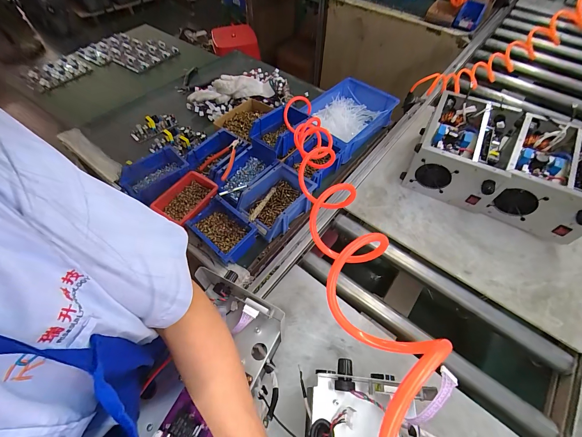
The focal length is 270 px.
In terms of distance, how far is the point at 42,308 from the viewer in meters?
0.172

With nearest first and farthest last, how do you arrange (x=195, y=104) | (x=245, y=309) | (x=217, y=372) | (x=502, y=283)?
(x=217, y=372)
(x=245, y=309)
(x=502, y=283)
(x=195, y=104)

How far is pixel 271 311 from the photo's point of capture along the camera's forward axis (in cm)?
39.0

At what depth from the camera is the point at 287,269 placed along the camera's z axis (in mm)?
656

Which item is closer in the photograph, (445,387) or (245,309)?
(445,387)

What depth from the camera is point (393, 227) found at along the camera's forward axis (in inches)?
28.51

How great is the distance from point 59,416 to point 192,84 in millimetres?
1071

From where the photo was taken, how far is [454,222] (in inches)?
28.45

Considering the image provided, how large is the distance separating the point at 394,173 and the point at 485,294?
0.386m

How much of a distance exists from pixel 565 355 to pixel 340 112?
0.817 meters

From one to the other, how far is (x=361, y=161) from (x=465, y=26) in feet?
3.325

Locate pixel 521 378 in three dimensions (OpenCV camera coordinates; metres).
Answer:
(0.898, 0.622, 1.042)

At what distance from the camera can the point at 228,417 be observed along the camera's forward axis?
0.289m

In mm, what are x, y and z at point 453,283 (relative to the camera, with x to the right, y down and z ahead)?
(390, 156, 642)

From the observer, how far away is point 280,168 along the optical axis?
69.9 centimetres

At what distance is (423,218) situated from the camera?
734 mm

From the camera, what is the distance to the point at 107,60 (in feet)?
4.139

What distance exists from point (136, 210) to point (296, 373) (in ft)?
1.434

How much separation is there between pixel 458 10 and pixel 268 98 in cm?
105.1

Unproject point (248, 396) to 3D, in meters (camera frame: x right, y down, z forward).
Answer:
(-0.048, 0.197, 0.297)

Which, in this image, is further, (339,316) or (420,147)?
(420,147)

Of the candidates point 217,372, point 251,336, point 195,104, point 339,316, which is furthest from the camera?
point 195,104

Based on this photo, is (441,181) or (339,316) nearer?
(339,316)
